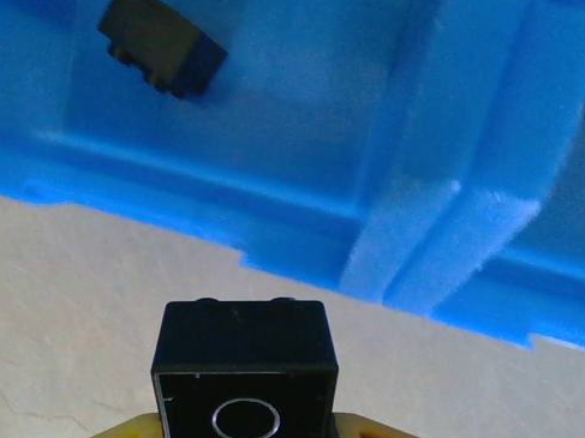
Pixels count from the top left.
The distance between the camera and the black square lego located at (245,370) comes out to 7.9 centimeters.
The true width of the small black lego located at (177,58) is 2.1 centimeters.
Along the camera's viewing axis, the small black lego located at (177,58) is 15.1 centimeters out.
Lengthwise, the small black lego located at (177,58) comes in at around 4.2 centimeters.
